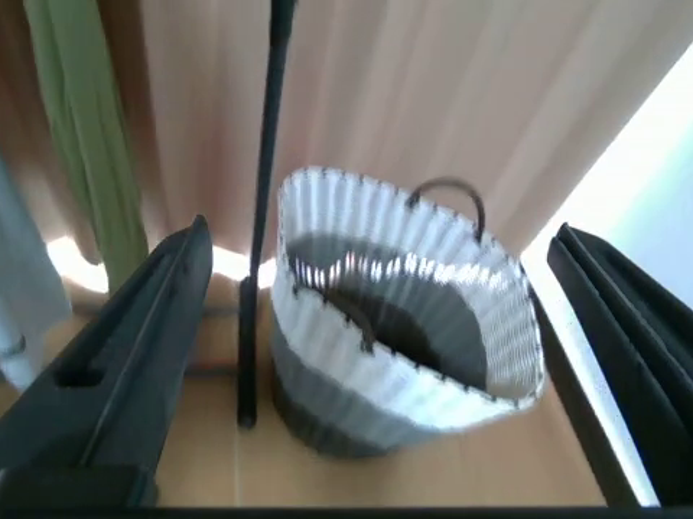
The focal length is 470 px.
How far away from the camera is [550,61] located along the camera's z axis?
2.868ft

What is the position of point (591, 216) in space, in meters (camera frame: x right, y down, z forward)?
(0.591, -0.103, 1.122)

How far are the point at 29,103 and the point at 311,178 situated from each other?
486 millimetres

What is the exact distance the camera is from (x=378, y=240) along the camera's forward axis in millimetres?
970

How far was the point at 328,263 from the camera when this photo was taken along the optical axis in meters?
1.044

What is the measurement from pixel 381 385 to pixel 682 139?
779mm

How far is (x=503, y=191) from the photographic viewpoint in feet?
3.721

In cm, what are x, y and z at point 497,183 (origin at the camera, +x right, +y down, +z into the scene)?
(35.8, -18.1, 110.9)

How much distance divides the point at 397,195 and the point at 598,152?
0.536 metres

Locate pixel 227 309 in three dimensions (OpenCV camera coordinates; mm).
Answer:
(-290, 121, 1137)

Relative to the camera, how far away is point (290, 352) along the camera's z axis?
754mm

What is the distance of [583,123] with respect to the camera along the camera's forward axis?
99.7 centimetres

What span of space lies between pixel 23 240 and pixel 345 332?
0.541m

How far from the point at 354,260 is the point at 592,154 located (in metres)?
0.605

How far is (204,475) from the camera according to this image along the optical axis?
36.79 inches

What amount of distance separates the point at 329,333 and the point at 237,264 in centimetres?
63.2

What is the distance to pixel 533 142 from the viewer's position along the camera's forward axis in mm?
1021

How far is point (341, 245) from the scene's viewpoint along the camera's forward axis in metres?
1.013
